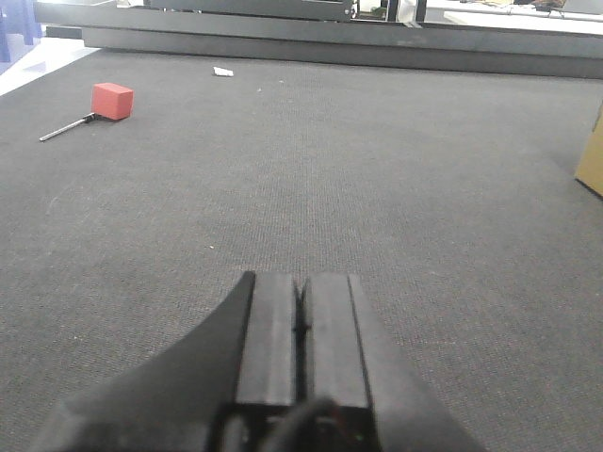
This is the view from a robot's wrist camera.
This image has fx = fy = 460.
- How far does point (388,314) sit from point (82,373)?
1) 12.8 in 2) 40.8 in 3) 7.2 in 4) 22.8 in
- 3
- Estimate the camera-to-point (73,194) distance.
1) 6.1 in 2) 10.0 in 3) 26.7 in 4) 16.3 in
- 4
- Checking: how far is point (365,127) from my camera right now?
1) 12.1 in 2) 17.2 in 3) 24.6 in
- 3
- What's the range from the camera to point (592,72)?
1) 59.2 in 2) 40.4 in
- 2
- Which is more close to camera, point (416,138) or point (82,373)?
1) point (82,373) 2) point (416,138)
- 1
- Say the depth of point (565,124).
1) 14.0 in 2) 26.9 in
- 2
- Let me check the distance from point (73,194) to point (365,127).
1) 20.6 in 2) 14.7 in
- 2
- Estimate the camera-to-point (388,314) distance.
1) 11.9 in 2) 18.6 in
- 1
